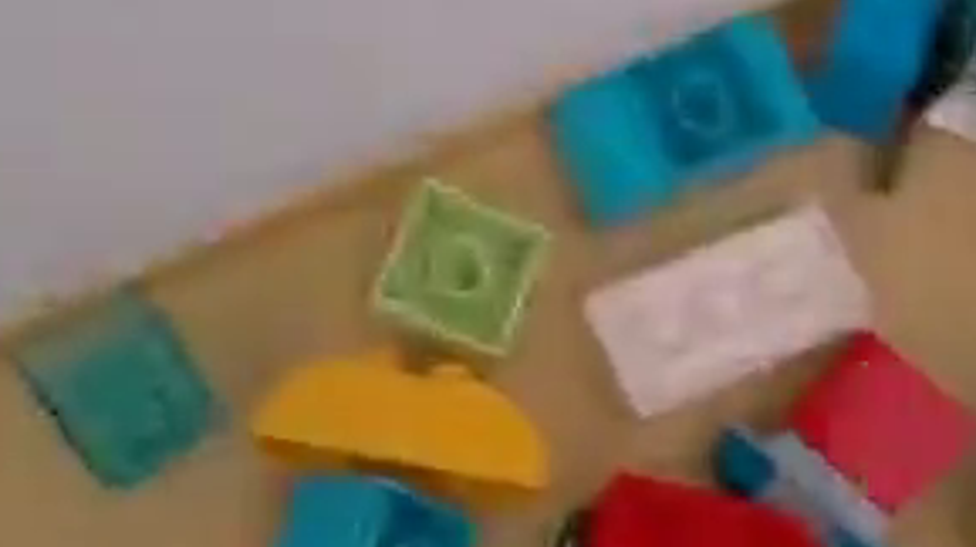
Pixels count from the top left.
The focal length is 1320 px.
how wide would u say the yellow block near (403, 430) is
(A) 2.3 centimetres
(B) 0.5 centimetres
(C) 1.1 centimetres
(A) 2.3 centimetres
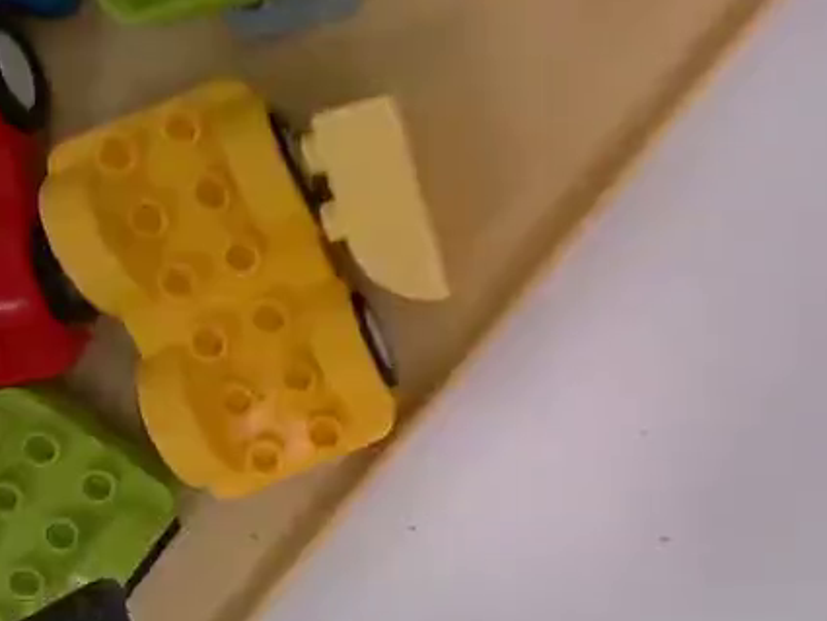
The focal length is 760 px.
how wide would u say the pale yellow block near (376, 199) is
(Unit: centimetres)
2.4 centimetres.
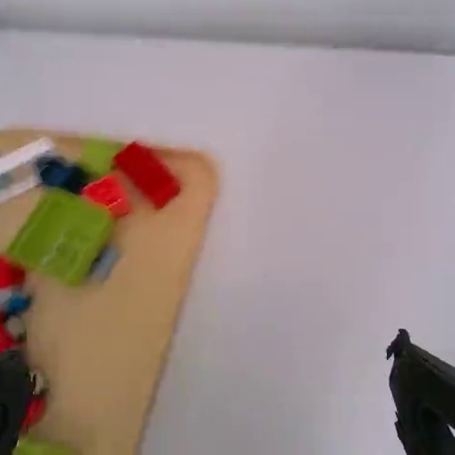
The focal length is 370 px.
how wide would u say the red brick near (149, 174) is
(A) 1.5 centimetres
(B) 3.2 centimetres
(B) 3.2 centimetres
